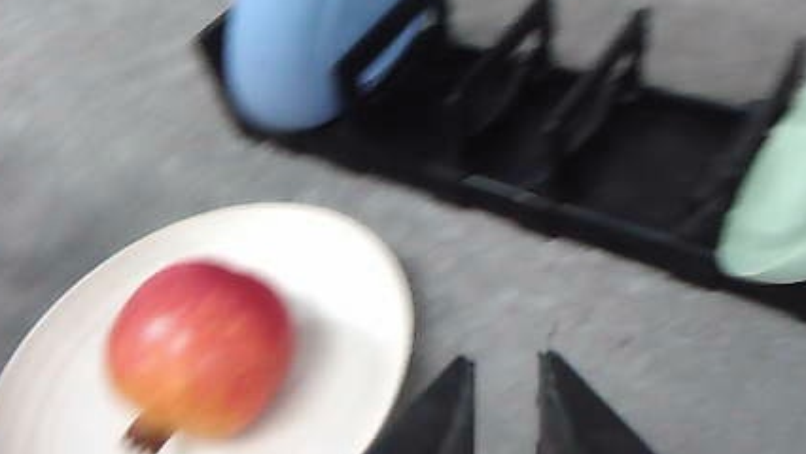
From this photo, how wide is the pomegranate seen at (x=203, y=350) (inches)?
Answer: 3.2
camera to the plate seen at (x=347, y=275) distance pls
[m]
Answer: 0.444
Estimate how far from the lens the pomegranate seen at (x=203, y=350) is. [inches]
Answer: 14.3
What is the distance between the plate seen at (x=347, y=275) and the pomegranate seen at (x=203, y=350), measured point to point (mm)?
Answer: 96
